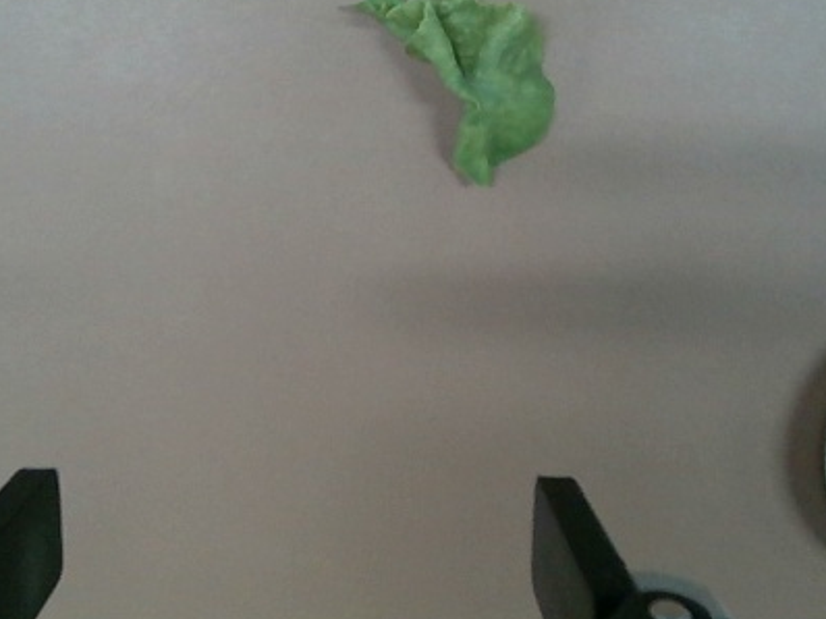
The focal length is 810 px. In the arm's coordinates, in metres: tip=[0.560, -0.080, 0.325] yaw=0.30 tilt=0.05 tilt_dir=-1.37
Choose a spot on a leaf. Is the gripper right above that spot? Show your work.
Leaf: pixel (482, 46)
Spot straight below the gripper: (335, 236)
Error right in the image ~ 0.083 m
Error up in the image ~ 0.109 m
Image right, in the arm's axes = (cos(yaw), sin(yaw)) = (cos(0.30), sin(0.30)) = (0.955, 0.296)
Image up, in the arm's axes = (-sin(yaw), cos(yaw)) = (-0.296, 0.955)
Move = error right * image right + error up * image up = 0.083 * (0.955, 0.296) + 0.109 * (-0.296, 0.955) = (0.047, 0.129) m
Target = tip + move = (0.560, -0.080) + (0.047, 0.129) = (0.607, 0.049) m
Distance to move = sqrt(0.047**2 + 0.129**2) = 0.137 m
Lined up (within 0.02 m)? 0.137 >= 0.02, so no
